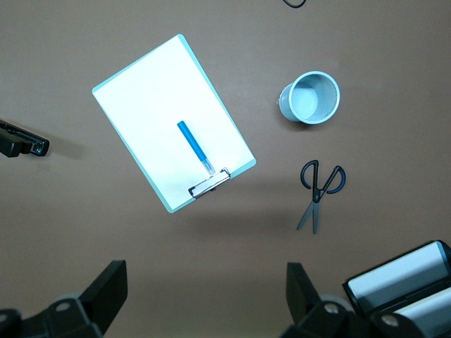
The blue marker — how much sideways and how much up or down to line up?
a: right by 2.1 in / down by 2.5 in b: left by 2.1 in / up by 2.5 in c: right by 2.1 in / up by 2.5 in d: left by 2.1 in / down by 2.5 in

b: left by 2.1 in / up by 2.5 in

If the hand keeps moving straight where it points, how far until the fingertips are level with the blue marker?
a: 5.1 in b: 9.1 in c: 16.2 in

c: 16.2 in

